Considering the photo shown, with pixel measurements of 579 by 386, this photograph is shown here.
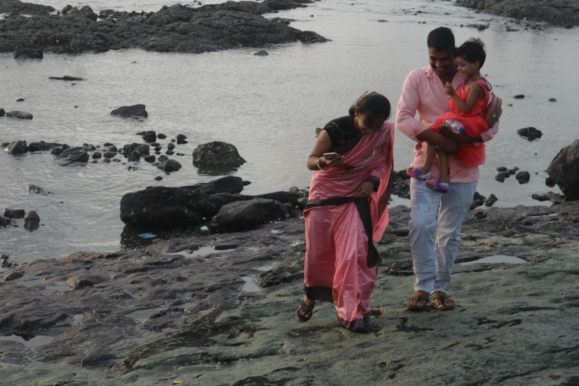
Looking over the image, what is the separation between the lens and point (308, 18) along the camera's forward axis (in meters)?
32.0

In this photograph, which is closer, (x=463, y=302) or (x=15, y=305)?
(x=463, y=302)

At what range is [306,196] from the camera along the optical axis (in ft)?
30.3

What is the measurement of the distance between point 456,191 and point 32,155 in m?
8.44

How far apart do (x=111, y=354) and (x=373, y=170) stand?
2341mm

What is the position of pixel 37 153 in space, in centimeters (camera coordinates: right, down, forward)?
(-420, -66, 1110)

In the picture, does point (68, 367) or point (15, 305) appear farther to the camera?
point (15, 305)

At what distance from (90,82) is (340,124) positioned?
1373 cm

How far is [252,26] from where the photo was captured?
25.0m

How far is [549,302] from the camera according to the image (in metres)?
4.44

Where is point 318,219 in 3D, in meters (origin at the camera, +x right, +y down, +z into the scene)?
(0.20, 0.18, 4.46)

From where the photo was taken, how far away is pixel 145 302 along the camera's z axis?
6016 millimetres

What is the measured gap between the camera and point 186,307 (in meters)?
5.91

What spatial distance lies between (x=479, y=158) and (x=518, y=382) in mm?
1765

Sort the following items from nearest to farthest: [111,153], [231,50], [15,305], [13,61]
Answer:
[15,305] < [111,153] < [13,61] < [231,50]

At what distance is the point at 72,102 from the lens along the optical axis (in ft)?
47.9

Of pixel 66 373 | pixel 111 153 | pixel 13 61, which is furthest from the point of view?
pixel 13 61

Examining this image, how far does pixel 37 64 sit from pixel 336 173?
1695cm

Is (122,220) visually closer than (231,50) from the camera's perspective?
Yes

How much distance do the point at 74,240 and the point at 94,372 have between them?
3924 millimetres

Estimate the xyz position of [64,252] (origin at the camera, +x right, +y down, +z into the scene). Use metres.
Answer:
(-2.59, 0.69, 7.68)

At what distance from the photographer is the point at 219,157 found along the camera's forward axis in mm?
10742

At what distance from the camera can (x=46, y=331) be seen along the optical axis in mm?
5508
